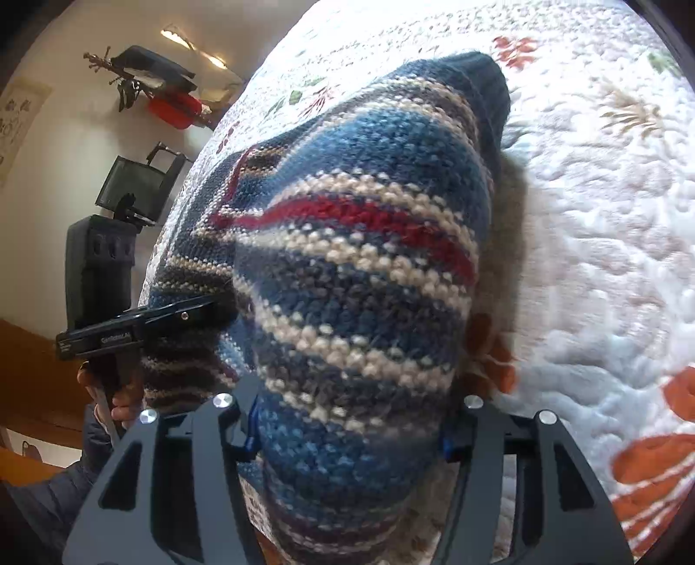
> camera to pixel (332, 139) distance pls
8.3 centimeters.
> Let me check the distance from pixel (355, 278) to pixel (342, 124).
6.0 centimeters.
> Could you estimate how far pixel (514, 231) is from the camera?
13.0 centimeters.
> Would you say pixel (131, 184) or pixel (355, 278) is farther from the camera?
Pixel (131, 184).
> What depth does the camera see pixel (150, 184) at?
153.9 centimeters.
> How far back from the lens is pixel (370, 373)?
6.5 centimeters.
